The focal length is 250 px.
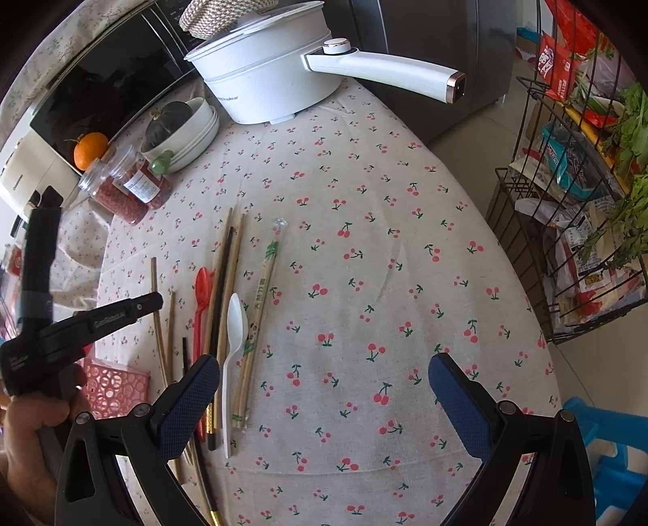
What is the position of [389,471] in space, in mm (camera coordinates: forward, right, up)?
(150, 49, -145)

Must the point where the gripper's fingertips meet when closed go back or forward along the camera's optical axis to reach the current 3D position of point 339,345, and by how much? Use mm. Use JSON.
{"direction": "forward", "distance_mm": 73}

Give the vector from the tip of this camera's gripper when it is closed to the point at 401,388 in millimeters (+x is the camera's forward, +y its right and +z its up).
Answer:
(46, 57, -44)

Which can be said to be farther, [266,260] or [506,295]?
[266,260]

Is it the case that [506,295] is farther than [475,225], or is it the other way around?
[475,225]

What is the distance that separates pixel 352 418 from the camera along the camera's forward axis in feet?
0.579

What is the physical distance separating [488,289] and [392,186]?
0.144m

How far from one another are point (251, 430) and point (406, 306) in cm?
17.6

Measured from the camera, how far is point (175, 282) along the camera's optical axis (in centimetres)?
27.8

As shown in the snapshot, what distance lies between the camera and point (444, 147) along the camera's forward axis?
60.5cm

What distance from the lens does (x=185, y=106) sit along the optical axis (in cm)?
30.7

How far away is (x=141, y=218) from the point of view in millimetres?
352

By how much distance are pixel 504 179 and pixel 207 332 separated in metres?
0.494

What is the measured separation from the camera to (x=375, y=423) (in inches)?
6.67

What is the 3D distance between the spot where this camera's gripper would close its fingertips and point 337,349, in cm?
7.5

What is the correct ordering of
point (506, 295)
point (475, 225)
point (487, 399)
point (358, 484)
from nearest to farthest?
point (487, 399), point (358, 484), point (506, 295), point (475, 225)

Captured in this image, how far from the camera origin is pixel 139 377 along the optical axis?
225 mm

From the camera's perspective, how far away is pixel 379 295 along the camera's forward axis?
209mm

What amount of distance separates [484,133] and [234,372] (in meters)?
0.941

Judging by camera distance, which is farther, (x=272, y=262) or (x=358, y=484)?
(x=272, y=262)

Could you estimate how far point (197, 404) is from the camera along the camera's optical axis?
0.082 m

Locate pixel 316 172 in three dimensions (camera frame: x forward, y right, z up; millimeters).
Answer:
(280, -11, 136)

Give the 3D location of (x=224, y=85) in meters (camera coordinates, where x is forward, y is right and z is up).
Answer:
(0.259, -0.151, 0.296)

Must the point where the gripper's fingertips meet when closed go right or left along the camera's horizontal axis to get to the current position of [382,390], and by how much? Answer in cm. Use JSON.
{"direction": "right", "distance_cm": 4.3}

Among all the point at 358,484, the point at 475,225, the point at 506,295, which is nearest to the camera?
the point at 358,484

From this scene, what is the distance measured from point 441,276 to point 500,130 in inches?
33.59

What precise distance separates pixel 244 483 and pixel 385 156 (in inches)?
15.07
